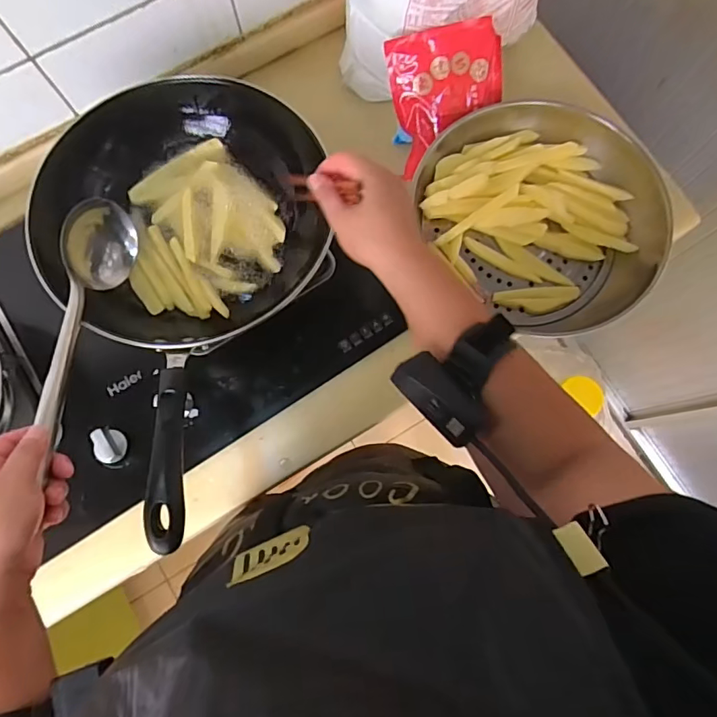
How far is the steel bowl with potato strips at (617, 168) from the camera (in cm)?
62.9
